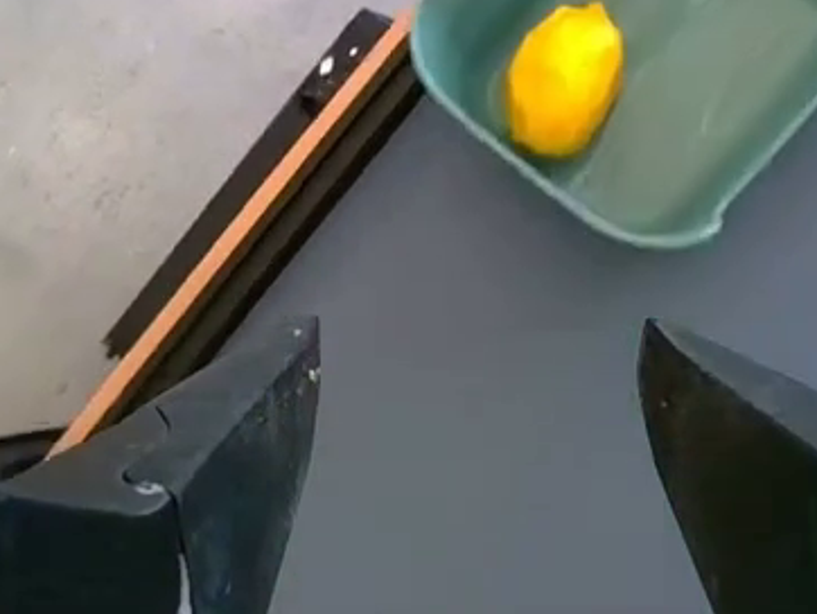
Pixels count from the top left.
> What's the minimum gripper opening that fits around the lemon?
0.05 meters
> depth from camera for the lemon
0.30 meters
